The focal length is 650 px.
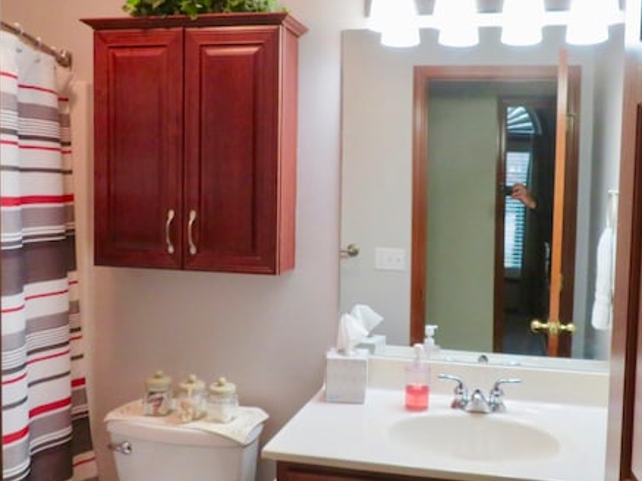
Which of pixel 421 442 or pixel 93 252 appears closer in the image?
pixel 421 442

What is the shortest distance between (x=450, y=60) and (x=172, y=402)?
1.33m

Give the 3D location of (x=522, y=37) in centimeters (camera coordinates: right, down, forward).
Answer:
(58, -58, 182)

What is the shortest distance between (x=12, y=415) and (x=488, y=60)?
1644mm

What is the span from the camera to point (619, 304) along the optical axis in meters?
1.00

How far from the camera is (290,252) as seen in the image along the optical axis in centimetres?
204

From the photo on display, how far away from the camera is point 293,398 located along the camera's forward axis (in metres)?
2.13

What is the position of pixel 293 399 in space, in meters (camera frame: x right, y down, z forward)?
(-0.08, 0.51, 2.13)

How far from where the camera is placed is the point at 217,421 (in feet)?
6.34

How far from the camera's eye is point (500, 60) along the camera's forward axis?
6.11 feet

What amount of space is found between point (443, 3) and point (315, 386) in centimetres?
123

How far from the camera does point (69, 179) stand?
2.17 m

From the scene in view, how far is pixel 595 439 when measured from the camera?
1.59 metres

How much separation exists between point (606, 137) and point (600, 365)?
654 mm

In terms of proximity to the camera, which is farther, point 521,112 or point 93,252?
point 93,252

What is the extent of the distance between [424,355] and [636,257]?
1.07 metres

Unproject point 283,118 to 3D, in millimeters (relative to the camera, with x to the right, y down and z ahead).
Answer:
(-106, -353, 1893)

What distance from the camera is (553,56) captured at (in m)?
1.82

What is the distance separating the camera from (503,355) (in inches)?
75.7

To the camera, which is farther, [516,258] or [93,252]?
[93,252]

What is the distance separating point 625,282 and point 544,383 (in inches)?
38.7
